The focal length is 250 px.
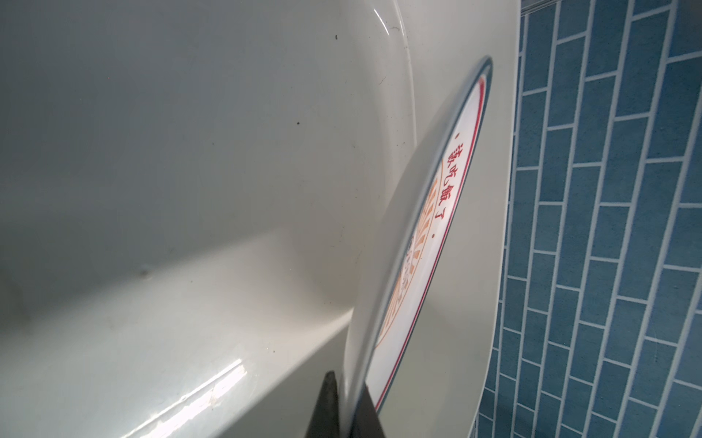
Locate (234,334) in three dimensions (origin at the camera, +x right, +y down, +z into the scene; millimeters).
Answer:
(-56, 47, 130)

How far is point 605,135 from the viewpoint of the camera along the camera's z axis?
0.402m

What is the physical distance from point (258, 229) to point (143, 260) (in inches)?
1.98

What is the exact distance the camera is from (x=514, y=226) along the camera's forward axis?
517 mm

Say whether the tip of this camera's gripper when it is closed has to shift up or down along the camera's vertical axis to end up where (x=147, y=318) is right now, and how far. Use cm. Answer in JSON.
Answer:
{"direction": "up", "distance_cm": 2.1}

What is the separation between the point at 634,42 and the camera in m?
0.362

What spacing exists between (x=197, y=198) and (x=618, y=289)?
2.147 ft

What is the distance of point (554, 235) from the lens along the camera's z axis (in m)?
0.477

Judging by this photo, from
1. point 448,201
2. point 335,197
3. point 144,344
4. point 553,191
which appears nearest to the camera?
point 144,344

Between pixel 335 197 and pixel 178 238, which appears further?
pixel 335 197

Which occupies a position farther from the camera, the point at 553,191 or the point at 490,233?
the point at 553,191

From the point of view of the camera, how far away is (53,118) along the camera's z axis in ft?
0.249

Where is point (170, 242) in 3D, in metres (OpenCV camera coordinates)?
(-0.072, 0.001, 0.103)

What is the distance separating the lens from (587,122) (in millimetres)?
411

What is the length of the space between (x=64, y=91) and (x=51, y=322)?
0.069m

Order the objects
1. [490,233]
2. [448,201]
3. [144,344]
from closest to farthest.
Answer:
1. [144,344]
2. [448,201]
3. [490,233]

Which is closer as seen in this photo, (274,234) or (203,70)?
(203,70)

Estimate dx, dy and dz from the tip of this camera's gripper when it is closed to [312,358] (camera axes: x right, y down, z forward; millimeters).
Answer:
(-20, 28, 81)

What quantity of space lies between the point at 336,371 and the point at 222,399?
0.090m

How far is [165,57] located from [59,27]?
2.7 centimetres

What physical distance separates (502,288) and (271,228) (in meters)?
0.600

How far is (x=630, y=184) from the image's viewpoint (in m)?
0.397

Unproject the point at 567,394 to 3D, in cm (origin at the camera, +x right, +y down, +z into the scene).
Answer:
(49.1, 31.1, 53.0)

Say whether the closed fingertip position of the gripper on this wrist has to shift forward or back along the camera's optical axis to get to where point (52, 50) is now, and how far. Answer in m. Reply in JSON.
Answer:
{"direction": "back", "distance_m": 0.020}

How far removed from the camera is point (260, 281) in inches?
5.42

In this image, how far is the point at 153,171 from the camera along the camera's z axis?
0.096 m

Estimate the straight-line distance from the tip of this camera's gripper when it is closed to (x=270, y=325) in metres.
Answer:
0.066
